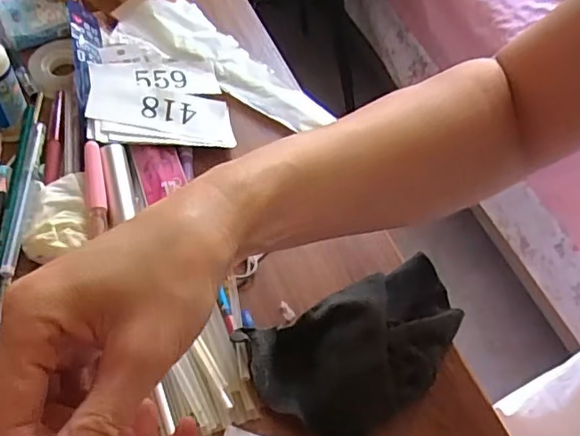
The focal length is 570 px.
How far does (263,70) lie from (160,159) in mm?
143

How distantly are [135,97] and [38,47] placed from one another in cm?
12.7

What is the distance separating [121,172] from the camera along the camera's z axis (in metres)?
0.42

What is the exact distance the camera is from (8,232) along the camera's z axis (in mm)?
381

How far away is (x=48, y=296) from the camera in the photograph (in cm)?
18.2

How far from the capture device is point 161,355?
7.46 inches

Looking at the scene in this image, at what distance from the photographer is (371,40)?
1.50 metres

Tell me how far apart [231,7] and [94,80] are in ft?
0.57

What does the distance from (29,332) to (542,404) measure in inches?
28.14

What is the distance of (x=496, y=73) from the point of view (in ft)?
1.14

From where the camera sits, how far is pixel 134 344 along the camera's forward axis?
0.19 metres

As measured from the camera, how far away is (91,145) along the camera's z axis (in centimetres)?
41.6

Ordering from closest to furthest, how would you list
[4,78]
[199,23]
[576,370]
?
[4,78] → [199,23] → [576,370]

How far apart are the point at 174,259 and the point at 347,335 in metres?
0.18

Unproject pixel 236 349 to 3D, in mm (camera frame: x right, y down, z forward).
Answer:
(-34, 82, 348)

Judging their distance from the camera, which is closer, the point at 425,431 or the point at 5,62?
the point at 425,431

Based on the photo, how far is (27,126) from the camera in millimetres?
437

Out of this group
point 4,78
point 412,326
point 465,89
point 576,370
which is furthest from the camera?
point 576,370

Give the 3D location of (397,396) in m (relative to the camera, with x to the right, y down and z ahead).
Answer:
(0.062, 0.105, 0.335)

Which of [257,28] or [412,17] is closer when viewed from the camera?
[257,28]

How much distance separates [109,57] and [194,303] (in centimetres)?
35.8

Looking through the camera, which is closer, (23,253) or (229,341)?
(229,341)

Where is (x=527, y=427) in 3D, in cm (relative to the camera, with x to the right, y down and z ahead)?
(30.0, 27.0, 75.0)
